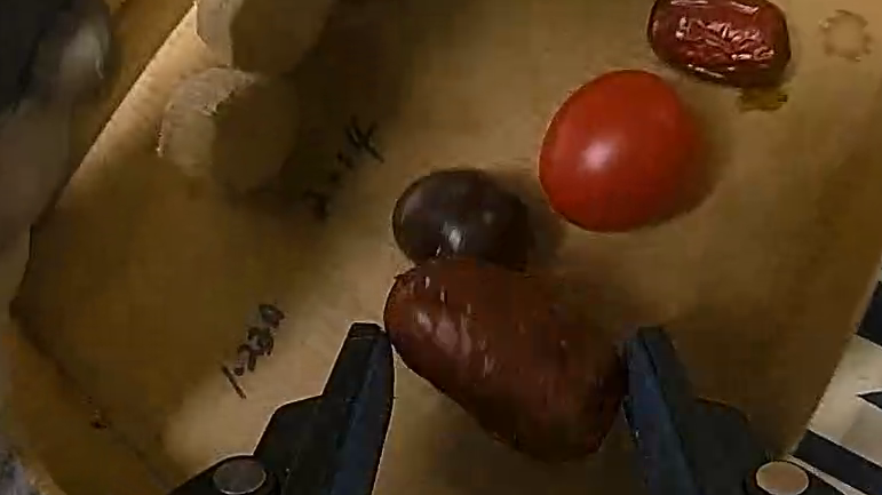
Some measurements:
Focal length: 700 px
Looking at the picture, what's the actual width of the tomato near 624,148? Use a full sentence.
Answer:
The tomato near 624,148 is roughly 3.2 centimetres across.
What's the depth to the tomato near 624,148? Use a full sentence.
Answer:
The tomato near 624,148 has a depth from the camera of 12.7 centimetres.
